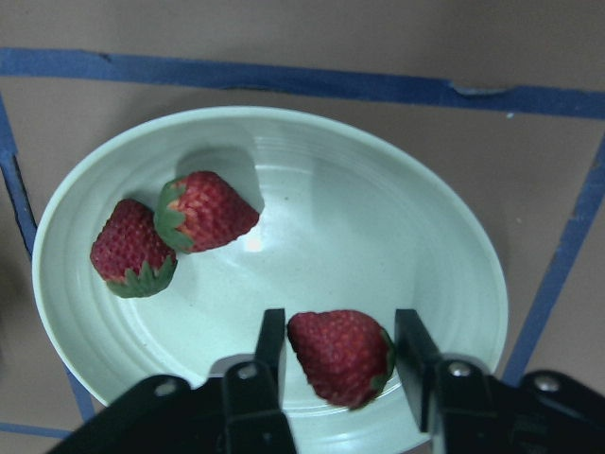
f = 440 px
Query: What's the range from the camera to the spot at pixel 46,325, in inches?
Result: 7.5 inches.
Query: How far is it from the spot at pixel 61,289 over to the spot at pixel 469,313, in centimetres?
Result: 17.3 centimetres.
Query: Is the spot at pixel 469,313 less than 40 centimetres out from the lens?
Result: Yes.
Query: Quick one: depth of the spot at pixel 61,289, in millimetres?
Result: 189 millimetres.
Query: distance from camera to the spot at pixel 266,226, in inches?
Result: 7.1 inches.
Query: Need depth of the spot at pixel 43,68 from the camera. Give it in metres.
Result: 0.161 metres.
